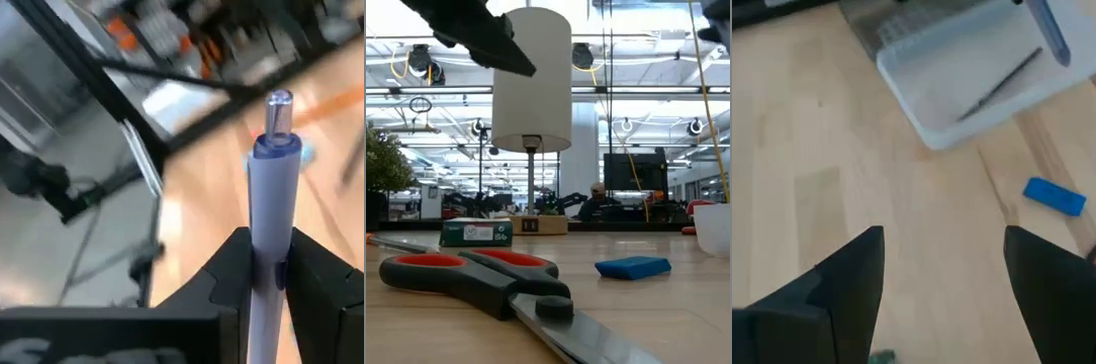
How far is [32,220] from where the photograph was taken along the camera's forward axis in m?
3.81

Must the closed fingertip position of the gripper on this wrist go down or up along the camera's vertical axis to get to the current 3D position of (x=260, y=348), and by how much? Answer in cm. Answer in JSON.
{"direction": "down", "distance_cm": 3.4}

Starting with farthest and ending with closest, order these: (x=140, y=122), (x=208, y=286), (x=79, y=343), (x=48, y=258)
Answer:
(x=48, y=258) → (x=140, y=122) → (x=208, y=286) → (x=79, y=343)

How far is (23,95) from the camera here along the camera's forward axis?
4.75 m

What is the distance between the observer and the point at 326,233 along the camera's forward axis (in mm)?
294

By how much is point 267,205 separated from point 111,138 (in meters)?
3.90

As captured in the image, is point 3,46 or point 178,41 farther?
point 3,46

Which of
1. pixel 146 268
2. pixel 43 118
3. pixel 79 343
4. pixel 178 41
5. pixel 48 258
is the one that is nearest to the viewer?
pixel 79 343

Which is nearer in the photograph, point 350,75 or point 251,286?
point 251,286

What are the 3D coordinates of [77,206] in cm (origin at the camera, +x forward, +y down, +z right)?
(75.6, 5.4, -22.3)

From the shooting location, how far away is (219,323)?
0.04 metres

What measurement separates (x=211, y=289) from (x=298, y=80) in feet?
1.92

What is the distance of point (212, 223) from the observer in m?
0.42

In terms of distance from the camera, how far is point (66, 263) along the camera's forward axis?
8.479 feet

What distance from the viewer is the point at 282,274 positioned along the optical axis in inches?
3.46

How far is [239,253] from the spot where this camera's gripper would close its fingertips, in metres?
0.03

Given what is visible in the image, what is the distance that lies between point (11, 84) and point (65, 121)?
2.523 feet

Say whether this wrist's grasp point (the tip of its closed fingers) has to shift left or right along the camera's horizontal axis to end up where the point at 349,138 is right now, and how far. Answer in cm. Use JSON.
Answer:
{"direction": "right", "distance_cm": 17.3}

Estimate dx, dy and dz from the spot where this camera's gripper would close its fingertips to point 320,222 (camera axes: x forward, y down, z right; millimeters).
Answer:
(203, 21, 109)

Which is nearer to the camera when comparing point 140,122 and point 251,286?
point 251,286

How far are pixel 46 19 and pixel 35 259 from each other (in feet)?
9.20

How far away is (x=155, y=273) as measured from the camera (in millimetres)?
427

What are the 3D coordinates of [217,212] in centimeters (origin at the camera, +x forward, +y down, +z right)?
(43.4, 4.1, 4.9)

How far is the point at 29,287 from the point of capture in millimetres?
2654

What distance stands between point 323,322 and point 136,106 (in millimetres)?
605

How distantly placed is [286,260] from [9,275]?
345.2 centimetres

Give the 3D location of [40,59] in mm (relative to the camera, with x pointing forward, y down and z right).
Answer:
(4611, -1608, -1827)
